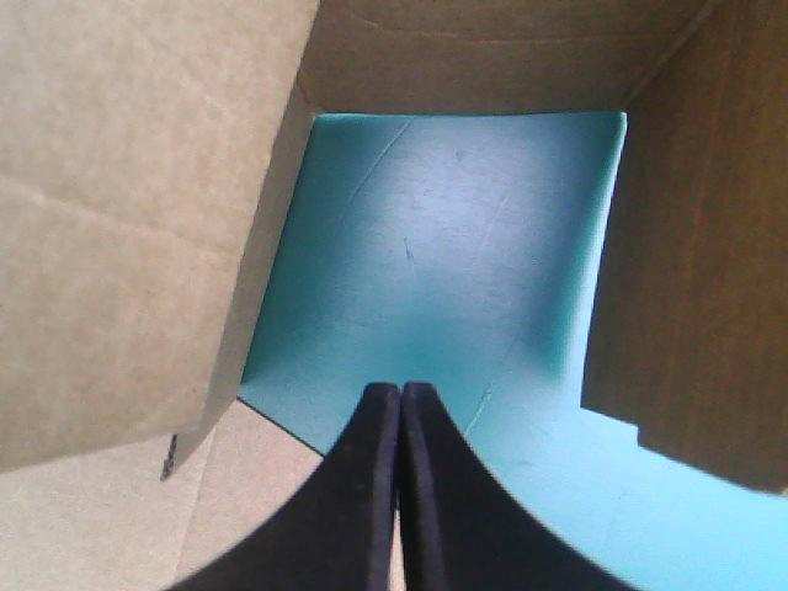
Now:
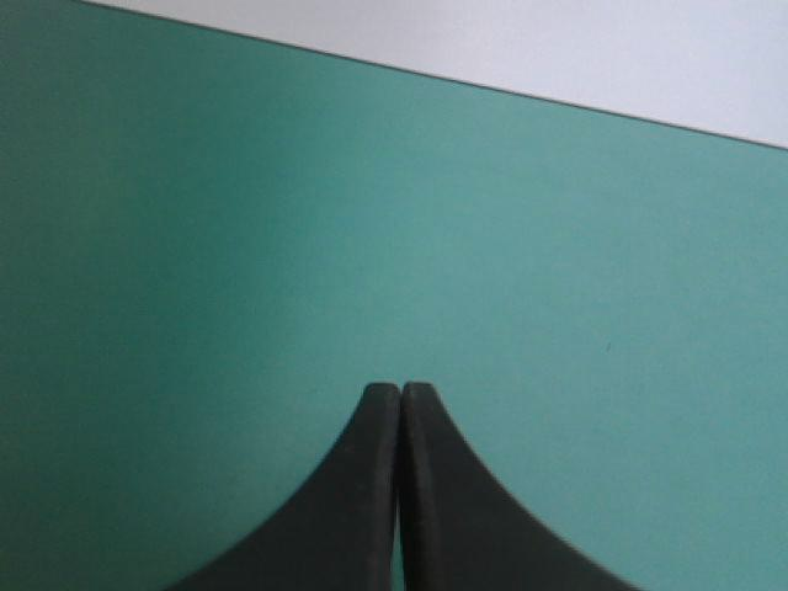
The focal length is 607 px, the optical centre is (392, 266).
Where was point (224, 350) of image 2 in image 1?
out of view
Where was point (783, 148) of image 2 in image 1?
out of view
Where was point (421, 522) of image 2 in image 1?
on the gripper
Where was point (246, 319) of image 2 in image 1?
out of view
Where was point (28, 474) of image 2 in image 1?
out of view
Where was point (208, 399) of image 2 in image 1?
out of view
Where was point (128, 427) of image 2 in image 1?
out of view
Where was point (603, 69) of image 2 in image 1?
out of view
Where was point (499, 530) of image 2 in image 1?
on the gripper
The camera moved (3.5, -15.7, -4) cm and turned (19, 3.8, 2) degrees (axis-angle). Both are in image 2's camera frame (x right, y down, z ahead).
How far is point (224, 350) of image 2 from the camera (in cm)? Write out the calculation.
Same point in image 1: out of view, so can't triangulate
Depth by eye ≈ 30.5 cm
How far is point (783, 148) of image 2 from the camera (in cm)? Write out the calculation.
Same point in image 1: out of view, so can't triangulate
Depth by eye ≈ 34.8 cm
